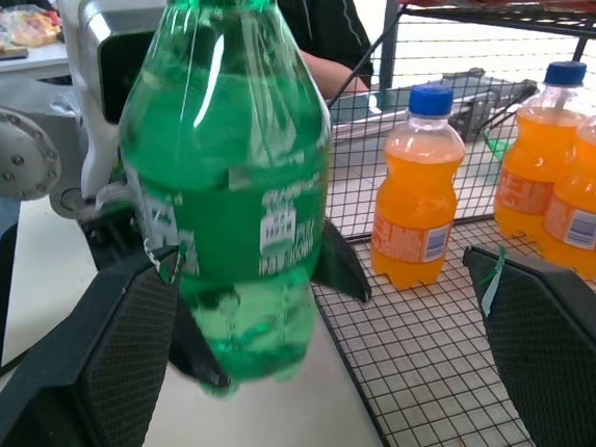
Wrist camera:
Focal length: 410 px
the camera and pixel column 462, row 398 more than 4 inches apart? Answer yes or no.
Yes
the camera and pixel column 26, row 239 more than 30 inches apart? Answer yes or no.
No
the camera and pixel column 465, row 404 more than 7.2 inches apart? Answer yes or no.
Yes
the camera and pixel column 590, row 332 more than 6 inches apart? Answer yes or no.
No
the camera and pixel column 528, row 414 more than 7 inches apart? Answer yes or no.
No
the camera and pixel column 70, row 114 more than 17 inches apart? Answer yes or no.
No
